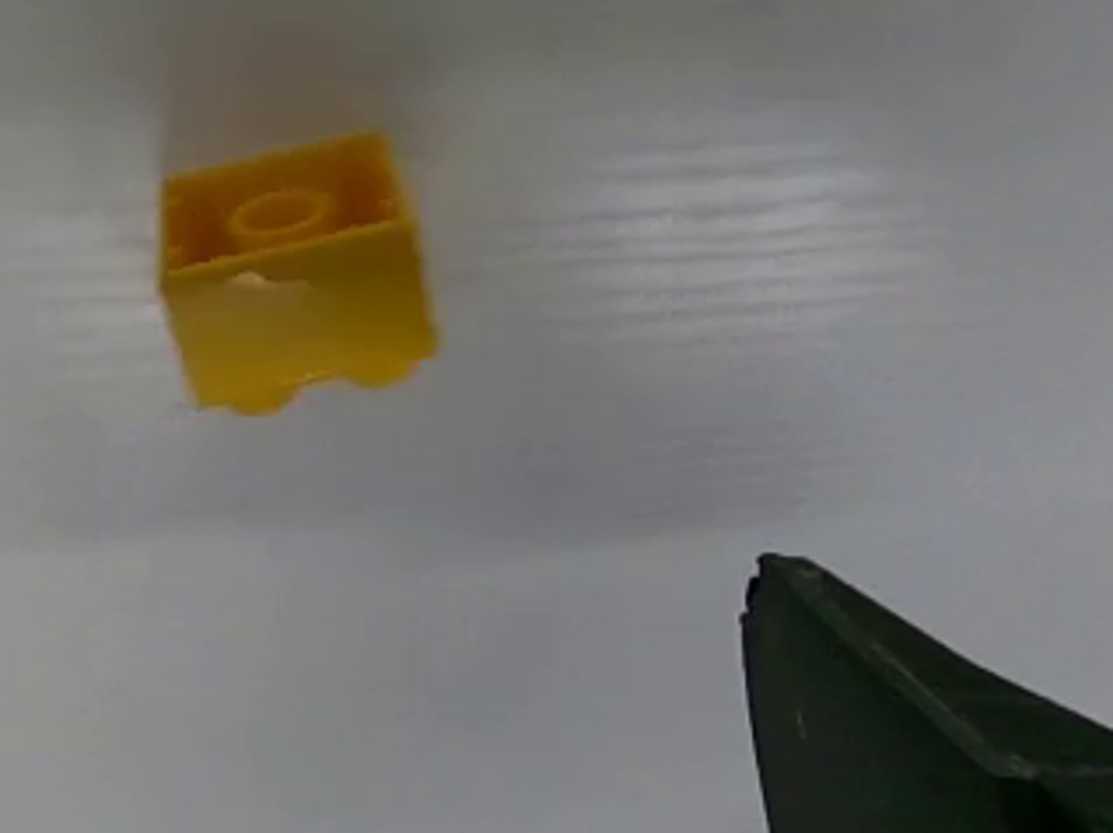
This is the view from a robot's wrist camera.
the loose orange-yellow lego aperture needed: 31 mm.
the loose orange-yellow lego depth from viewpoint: 164 mm.
